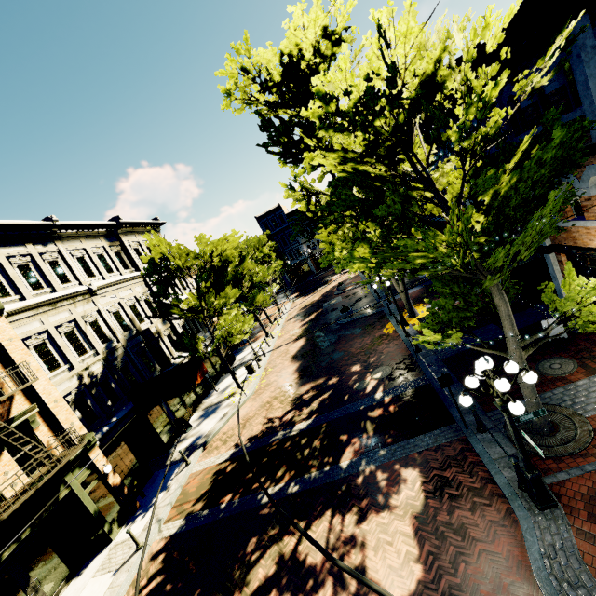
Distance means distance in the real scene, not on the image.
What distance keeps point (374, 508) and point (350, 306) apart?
63.3 feet

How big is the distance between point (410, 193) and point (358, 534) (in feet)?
28.2

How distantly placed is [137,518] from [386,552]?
36.7 feet

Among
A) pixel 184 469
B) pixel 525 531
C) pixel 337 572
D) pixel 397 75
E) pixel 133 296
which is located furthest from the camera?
pixel 133 296

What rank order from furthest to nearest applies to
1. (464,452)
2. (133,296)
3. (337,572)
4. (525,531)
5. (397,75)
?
(133,296) → (464,452) → (337,572) → (525,531) → (397,75)

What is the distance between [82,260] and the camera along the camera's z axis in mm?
17734

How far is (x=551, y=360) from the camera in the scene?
9852 millimetres

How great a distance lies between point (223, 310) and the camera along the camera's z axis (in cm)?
2066

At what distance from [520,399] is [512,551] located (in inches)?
175

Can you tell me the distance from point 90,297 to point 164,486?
1081 cm

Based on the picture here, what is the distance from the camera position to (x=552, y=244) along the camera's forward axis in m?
9.80

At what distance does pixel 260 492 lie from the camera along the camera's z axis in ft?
35.9

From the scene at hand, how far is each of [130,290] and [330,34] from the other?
1810 cm

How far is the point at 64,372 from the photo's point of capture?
1393cm

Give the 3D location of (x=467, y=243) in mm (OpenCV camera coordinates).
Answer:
(3292, -1061, 5805)

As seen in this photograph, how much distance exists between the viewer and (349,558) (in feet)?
24.2

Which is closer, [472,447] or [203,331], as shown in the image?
[472,447]

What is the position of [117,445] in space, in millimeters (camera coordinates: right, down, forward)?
(-8825, 7228, 14594)

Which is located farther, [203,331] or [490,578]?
[203,331]

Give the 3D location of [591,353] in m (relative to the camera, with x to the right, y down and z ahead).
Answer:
(9.30, 1.75, 9.43)

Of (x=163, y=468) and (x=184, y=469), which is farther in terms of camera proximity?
(x=163, y=468)

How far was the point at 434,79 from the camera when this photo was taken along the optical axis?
230 inches

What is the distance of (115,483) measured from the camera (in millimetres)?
12953
